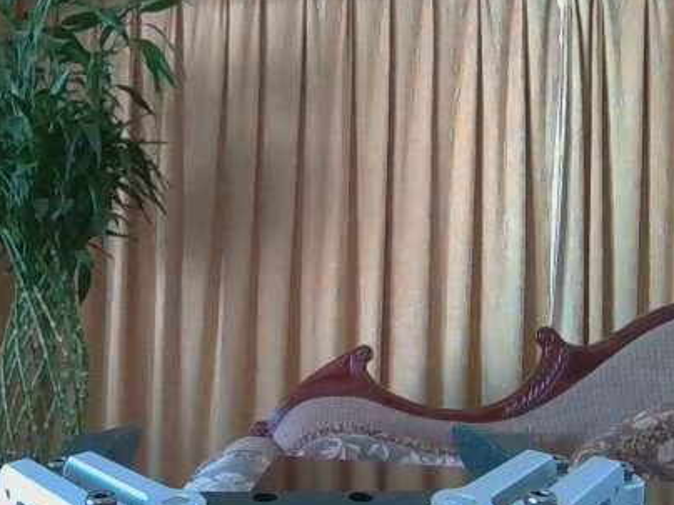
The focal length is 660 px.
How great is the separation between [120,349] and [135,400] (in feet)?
0.735

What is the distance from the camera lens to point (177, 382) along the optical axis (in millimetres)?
2640

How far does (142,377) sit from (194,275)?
1.563 feet

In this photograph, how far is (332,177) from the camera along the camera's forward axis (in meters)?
2.684

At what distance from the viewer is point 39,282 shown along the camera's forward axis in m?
1.975

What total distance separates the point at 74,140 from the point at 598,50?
1.992 metres

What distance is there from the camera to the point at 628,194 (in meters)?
2.640

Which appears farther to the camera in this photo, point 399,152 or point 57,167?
point 399,152

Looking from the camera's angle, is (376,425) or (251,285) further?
(251,285)

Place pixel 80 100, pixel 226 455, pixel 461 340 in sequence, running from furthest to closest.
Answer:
pixel 461 340 → pixel 80 100 → pixel 226 455

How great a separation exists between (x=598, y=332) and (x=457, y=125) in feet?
3.130

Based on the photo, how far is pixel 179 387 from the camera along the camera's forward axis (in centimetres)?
264.0

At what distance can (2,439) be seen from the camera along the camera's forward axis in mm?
1893

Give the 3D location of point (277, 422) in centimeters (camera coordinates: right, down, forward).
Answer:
(-18.5, 53.0, 201.4)

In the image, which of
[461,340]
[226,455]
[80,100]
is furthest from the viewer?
[461,340]

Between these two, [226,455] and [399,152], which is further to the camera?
[399,152]

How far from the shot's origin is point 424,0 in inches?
106.99

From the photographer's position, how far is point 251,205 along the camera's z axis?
2.691 m

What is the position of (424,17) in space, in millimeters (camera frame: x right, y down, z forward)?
(342, -935, 2712)

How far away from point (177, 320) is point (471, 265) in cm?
119.6

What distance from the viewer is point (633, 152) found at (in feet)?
8.704

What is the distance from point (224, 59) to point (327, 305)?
3.648ft

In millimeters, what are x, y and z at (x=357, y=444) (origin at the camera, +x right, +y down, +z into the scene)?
(56, 528, 1797)
